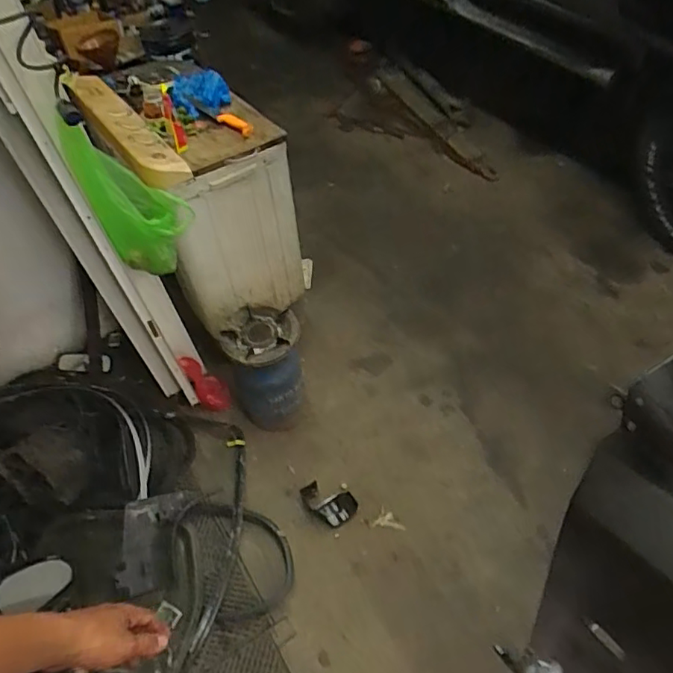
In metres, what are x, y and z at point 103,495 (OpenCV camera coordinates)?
(-0.624, 0.424, 1.442)

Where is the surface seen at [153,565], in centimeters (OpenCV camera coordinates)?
(-45.8, 57.4, 134.9)

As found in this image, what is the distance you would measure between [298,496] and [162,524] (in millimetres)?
359

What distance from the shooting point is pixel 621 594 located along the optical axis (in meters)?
0.55

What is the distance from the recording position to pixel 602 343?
6.577ft

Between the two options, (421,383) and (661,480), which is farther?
(421,383)

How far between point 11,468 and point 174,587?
56.9cm

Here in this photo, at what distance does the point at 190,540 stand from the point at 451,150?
75.88 inches

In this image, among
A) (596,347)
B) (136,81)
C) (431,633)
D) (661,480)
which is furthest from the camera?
(596,347)

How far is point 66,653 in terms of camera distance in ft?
1.68

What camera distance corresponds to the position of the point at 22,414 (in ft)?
5.32

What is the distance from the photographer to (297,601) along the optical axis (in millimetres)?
1331

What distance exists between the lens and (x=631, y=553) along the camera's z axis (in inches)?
21.61

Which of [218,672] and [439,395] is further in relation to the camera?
[439,395]

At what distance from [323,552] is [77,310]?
3.458 ft

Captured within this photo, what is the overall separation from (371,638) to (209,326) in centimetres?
91.9

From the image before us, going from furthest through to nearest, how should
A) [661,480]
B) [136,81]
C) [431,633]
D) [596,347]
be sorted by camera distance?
[596,347] > [136,81] > [431,633] > [661,480]

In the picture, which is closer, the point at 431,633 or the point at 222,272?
the point at 431,633

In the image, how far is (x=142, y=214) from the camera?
3.946ft

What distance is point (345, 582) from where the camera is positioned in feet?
4.44

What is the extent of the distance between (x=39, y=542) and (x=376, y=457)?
0.91m

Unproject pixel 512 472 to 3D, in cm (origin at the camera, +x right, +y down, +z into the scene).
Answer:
(50.2, 38.9, 154.0)

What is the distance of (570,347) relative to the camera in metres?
2.00
